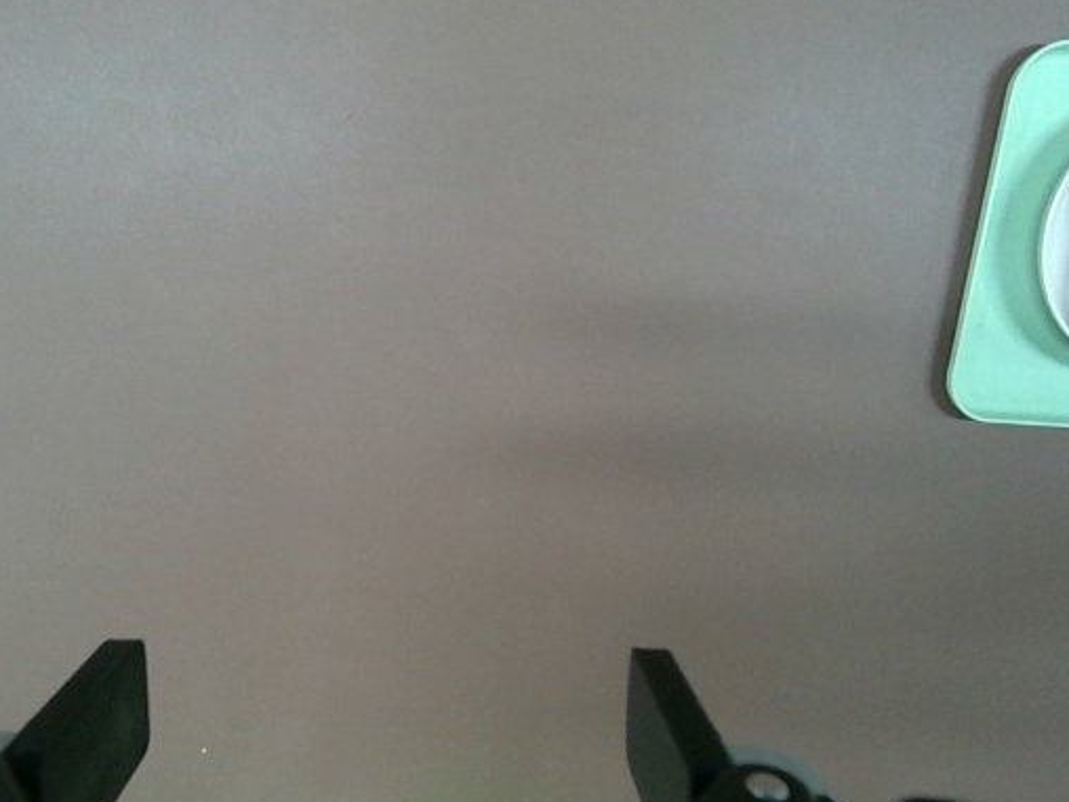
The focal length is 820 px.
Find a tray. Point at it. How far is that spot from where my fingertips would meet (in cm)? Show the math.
Where the fingertips would meet: at (388, 694), depth ≈ 16.4 cm
Tray: at (1015, 371), depth ≈ 59.4 cm
Ahead = object depth − fingertip depth = 59.4 − 16.4 = 43.0 cm
Right of the fingertips ≈ 43.3 cm
Down from the fingertips ≈ -7.3 cm
Total distance = √(ahead² + right² + down²) = √(43.0² + 43.3² + (-7.3)²) = 61.5 cm
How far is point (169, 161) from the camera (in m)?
0.565
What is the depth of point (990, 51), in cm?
55.4
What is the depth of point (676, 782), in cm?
11.8
